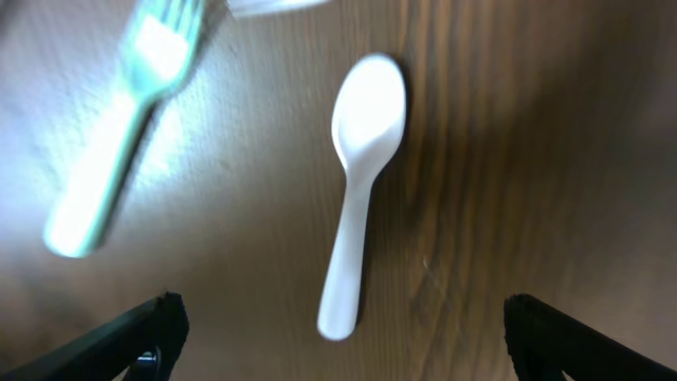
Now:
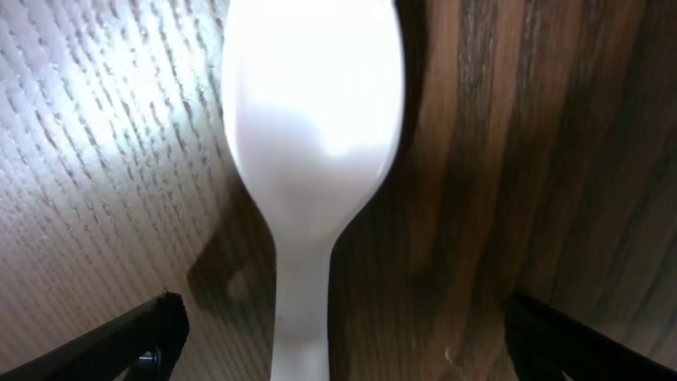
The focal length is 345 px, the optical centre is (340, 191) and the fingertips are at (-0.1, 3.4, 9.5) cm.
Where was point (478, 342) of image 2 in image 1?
[441, 252]
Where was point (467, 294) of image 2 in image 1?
[434, 219]
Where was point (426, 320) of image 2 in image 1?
[414, 237]
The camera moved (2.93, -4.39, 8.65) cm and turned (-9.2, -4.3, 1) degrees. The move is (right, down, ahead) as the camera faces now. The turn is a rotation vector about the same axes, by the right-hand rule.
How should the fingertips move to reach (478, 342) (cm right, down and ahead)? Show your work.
Match in image 1: (441, 252)
Lens distortion: small
Corrected for the turn = (441, 252) rotated by (9.2, 4.3, -1) degrees = (469, 195)
Parallax in y = 195 - 342 = -147 px
Pixels from centre = 195 - 191 = 4 px
Depth = (focal length * move down - pixels from centre * move ahead) / parallax = (345 * (-4.39) - 4 * 8.65) / (-147) = (-1514.55 - 34.6) / (-147) = -1549.15 / (-147) = 10.5 cm
Right of the camera = (x - centre x) * depth / focal length = (478 - 340) * 10.5 / 345 = 4.2 cm
Down from the camera = (y - centre y) * depth / focal length = (342 - 191) * 10.5 / 345 = 4.6 cm
Offset = (right, down, depth) - fingertips = (4.2, 4.6, 10.5) - (-0.1, 3.4, 9.5) = (4.3, 1.2, 1.0) cm
Is that point where the fingertips would close? maybe
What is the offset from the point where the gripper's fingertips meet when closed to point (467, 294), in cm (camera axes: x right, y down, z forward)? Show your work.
Match in image 1: (434, 219)
Lens distortion: small
Corrected for the turn = (434, 219) rotated by (9.2, 4.3, -1) degrees = (463, 162)
Parallax in y = 162 - 294 = -132 px
Pixels from centre = 162 - 191 = -29 px
Depth = (focal length * move down - pixels from centre * move ahead) / parallax = (345 * (-4.39) - (-29) * 8.65) / (-132) = (-1514.55 - (-250.85)) / (-132) = -1263.7 / (-132) = 9.6 cm
Right of the camera = (x - centre x) * depth / focal length = (467 - 340) * 9.6 / 345 = 3.5 cm
Down from the camera = (y - centre y) * depth / focal length = (294 - 191) * 9.6 / 345 = 2.9 cm
Offset = (right, down, depth) - fingertips = (3.5, 2.9, 9.6) - (-0.1, 3.4, 9.5) = (3.6, -0.5, 0.1) cm
Is that point where the fingertips would close? maybe
